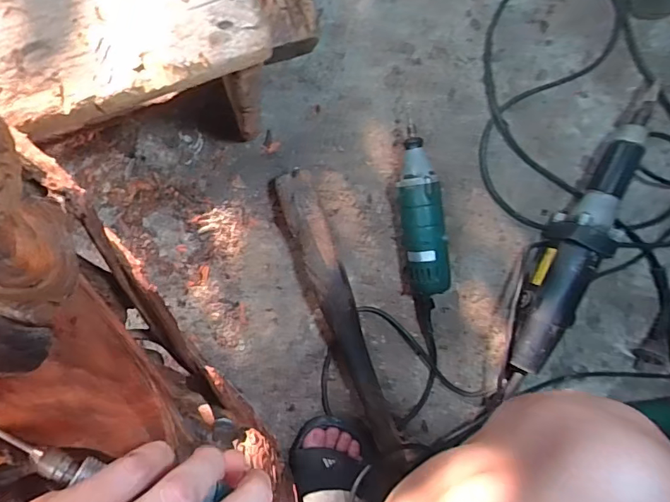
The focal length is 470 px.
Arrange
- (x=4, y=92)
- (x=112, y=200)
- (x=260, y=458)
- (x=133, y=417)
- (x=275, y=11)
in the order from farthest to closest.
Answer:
(x=112, y=200) > (x=275, y=11) > (x=260, y=458) > (x=133, y=417) > (x=4, y=92)

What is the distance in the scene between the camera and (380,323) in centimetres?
64.1

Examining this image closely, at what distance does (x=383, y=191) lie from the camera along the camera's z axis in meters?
0.620

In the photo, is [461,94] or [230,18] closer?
[230,18]

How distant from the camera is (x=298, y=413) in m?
0.631

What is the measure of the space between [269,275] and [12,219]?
0.390 m

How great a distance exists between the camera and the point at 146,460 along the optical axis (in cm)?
18.5

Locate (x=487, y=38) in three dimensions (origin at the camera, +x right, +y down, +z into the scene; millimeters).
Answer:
(194, -272, 622)

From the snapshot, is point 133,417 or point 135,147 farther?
point 135,147

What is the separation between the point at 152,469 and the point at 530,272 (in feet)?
1.899

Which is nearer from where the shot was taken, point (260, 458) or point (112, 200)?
point (260, 458)

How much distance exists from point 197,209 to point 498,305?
0.420m

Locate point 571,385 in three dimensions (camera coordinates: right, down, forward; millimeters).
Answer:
(340, 194, 714)

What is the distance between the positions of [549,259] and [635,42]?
12.08 inches

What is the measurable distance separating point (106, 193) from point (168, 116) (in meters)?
0.125

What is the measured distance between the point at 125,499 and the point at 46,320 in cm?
9.7

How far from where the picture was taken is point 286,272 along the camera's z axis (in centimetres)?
62.0

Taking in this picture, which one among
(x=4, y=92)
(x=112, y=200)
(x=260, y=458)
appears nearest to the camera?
(x=4, y=92)

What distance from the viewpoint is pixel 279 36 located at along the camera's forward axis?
20.42 inches

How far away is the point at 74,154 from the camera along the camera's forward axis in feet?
1.830

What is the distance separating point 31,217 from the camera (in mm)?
254

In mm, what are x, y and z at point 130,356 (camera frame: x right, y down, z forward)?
(-150, 77, 332)

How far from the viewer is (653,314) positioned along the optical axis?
0.700 metres
